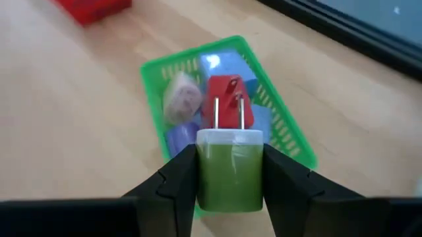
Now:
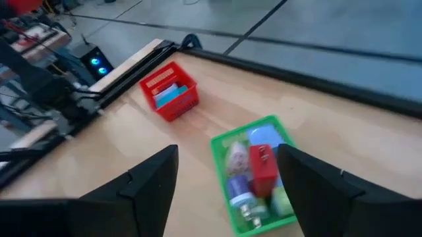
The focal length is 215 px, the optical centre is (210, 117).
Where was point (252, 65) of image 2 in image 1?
out of view
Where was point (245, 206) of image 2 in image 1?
hidden
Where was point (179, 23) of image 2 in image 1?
out of view
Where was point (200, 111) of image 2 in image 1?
[133, 18]
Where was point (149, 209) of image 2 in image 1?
on the gripper
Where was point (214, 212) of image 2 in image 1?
[142, 161]
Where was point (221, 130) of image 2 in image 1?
[162, 50]
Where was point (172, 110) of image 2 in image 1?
[88, 7]
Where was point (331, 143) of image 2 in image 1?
[300, 86]
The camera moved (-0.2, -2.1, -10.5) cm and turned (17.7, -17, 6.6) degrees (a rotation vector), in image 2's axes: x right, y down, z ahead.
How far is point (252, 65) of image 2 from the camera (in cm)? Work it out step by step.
Match in image 1: out of view, so can't triangulate
Depth ≈ 51.0 cm
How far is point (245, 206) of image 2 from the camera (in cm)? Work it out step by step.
Match in image 1: hidden, so can't triangulate
Depth ≈ 25.9 cm
